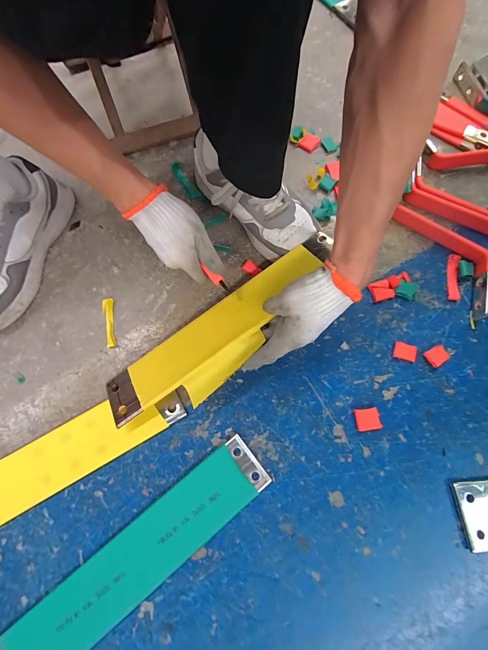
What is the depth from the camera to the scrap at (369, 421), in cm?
41.7
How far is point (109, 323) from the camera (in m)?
0.470
